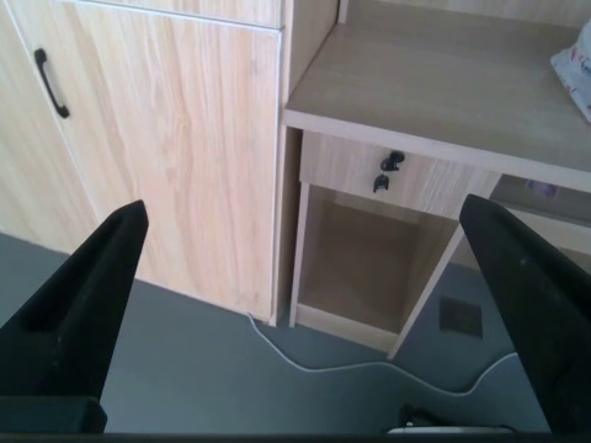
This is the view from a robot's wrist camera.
Work out how far the spot at <521, 321> is from the camera's viewpoint. No need to be exact. Reply in plain English. The depth is 0.10 meters.
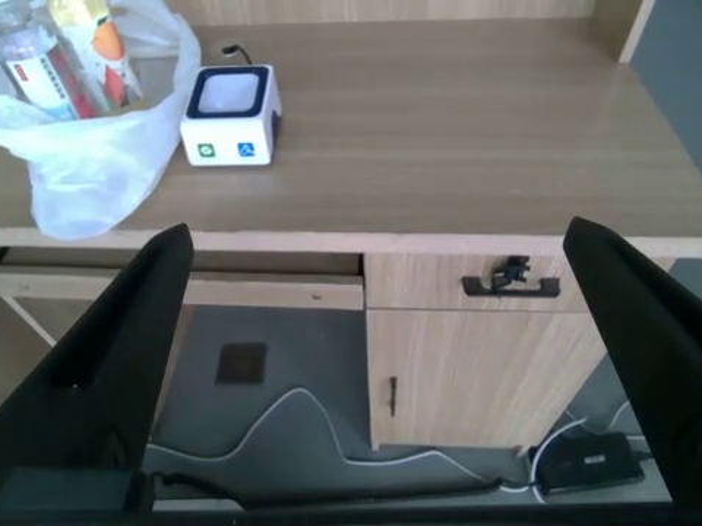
Work out how far the spot at <496, 471> is from the camera's viewpoint. No need to be exact. Reply in plain English. The depth is 1.01 meters.
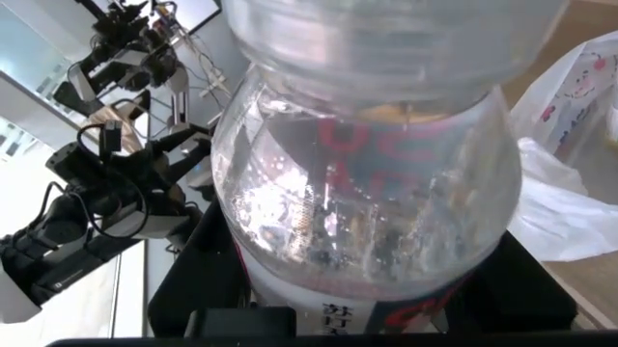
Work out how far the spot at <559, 266> is from the camera's viewpoint. No need to be exact. Reply in plain English. The depth is 0.38 meters.
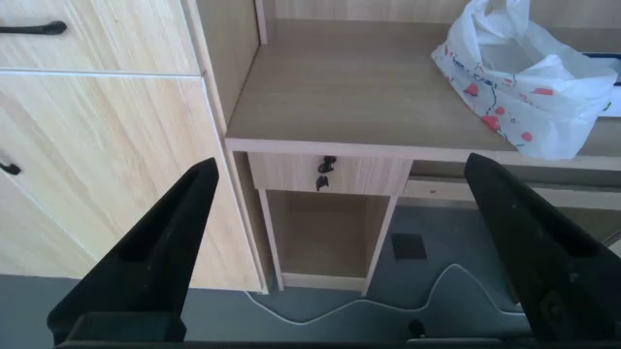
Work out how far the spot at <125, 201> is from the camera's viewpoint. No need to be exact. Reply in plain English. The depth is 0.63 meters.
